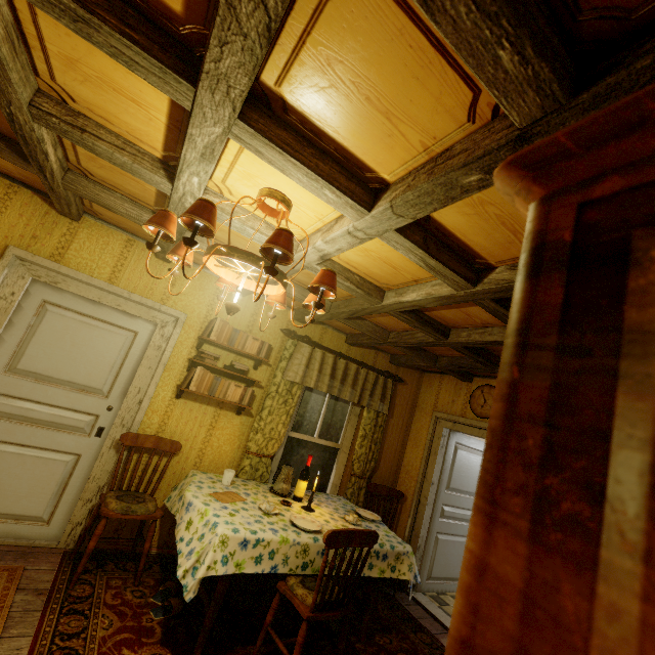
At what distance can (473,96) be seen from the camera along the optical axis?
103 cm

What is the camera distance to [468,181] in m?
1.20

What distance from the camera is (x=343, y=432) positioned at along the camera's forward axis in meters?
4.53

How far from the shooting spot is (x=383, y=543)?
3.02m

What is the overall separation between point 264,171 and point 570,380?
1761mm

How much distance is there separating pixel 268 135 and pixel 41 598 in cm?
343

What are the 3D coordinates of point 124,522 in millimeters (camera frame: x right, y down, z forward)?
(-1972, 1893, 3180)

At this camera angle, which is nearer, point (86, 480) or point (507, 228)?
point (507, 228)

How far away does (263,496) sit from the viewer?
324 cm

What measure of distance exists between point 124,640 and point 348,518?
1988mm

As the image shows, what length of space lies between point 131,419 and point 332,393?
7.21 ft

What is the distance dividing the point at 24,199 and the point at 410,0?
3585 millimetres

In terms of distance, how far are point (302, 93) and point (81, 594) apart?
143 inches

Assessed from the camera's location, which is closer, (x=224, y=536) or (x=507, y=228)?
(x=507, y=228)

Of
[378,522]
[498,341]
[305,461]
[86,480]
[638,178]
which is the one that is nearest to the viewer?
[638,178]

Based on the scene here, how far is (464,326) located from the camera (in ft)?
9.67

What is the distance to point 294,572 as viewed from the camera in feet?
8.26

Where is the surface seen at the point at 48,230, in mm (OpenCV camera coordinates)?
(-2546, -883, 2990)

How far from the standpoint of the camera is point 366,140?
1318mm

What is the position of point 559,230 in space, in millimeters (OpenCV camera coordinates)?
(223, -93, 315)

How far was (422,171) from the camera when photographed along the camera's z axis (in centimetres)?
133

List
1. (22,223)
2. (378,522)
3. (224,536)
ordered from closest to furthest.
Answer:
(224,536)
(22,223)
(378,522)

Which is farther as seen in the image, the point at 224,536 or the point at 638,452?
the point at 224,536
